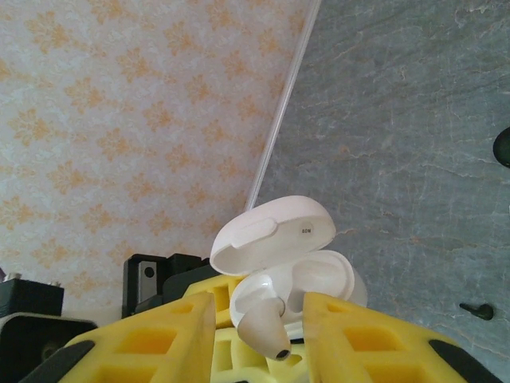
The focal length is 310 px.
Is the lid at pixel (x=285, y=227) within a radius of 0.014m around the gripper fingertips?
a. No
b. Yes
a.
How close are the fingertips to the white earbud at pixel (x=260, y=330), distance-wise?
0.7cm
